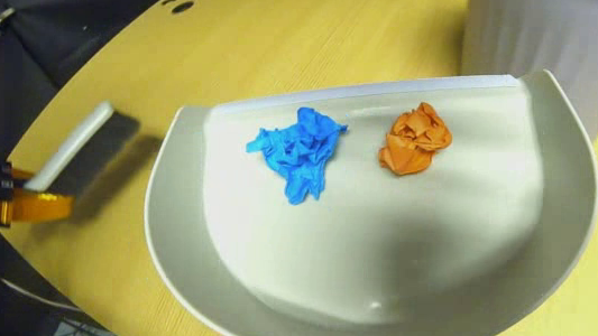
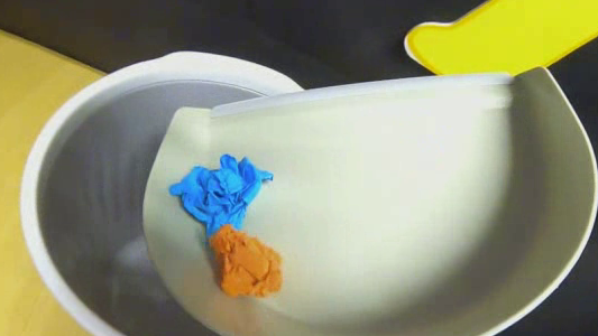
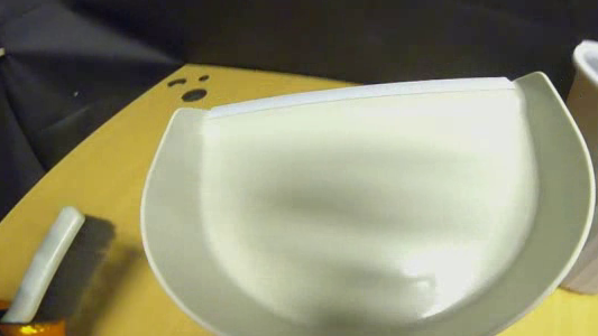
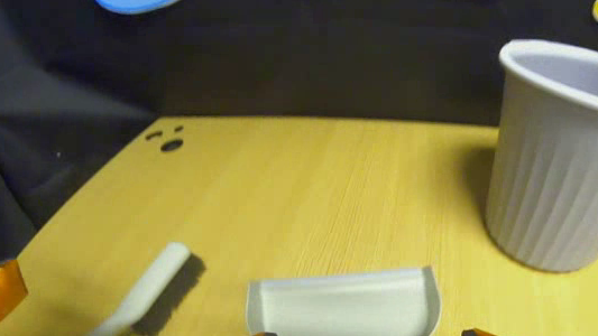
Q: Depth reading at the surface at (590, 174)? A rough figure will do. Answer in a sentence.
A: I'd estimate 243 millimeters.
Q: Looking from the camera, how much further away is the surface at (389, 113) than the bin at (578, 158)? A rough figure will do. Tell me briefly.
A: Something like 469 millimeters.
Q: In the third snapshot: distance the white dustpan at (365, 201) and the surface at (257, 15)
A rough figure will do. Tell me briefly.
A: Approximately 555 millimeters.
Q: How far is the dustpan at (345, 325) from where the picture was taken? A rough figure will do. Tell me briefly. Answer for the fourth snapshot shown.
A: Looks like 341 millimeters.
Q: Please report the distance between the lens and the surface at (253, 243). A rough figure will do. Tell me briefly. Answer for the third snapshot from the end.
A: Close to 159 millimeters.
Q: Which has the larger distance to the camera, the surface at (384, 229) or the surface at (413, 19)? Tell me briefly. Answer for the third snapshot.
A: The surface at (413, 19), I'd say.
